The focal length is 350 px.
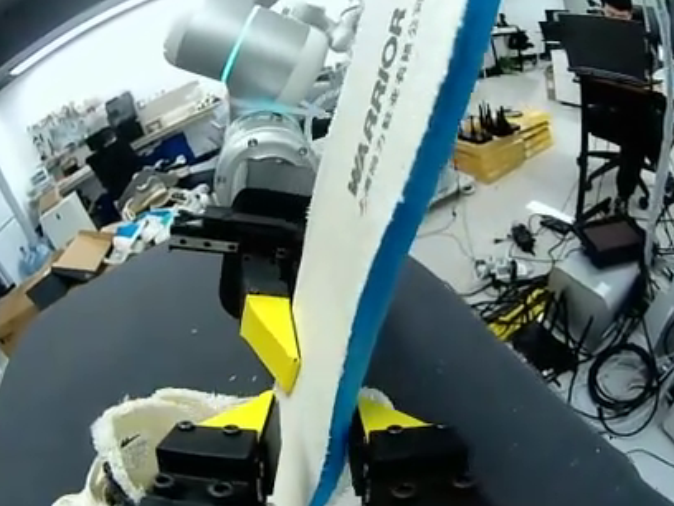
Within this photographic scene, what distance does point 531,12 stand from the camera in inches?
181.12

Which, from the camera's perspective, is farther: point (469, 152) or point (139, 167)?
point (139, 167)

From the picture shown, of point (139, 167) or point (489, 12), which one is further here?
point (139, 167)

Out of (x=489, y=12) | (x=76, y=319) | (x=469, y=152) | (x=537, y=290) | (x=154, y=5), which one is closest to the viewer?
(x=489, y=12)

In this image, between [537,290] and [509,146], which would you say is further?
[509,146]

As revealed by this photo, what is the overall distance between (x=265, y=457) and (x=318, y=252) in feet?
0.22

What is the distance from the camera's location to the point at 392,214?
66 millimetres

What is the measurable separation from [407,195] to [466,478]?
0.231ft

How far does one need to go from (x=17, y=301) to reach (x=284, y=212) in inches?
70.07

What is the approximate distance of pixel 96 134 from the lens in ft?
8.38

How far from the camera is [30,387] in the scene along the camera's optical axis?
1.105 feet

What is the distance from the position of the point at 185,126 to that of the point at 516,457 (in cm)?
457.5

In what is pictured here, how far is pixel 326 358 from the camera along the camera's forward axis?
9.7 centimetres

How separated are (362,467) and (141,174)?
1.65 m

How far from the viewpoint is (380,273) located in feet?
0.23

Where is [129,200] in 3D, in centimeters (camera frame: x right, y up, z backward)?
(-90.0, 23.8, -132.3)

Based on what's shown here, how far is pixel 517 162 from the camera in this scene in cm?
210.9

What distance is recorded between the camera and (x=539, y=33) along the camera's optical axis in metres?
4.85

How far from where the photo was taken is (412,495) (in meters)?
0.07

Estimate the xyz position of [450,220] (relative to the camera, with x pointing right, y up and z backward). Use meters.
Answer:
(0.606, 0.176, -1.801)

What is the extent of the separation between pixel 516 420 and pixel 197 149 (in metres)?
4.59

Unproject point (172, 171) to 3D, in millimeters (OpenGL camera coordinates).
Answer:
(-722, 371, -1398)

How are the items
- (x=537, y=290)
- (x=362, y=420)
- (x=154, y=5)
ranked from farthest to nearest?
1. (x=154, y=5)
2. (x=537, y=290)
3. (x=362, y=420)
